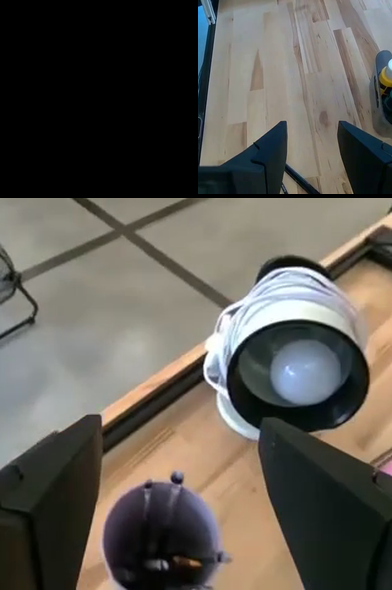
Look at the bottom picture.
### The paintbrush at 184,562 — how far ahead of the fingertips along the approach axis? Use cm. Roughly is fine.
Roughly 10 cm.

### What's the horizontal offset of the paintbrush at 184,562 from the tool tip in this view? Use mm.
Close to 13 mm right.

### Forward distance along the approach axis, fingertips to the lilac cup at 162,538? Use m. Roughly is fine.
It's 0.11 m.

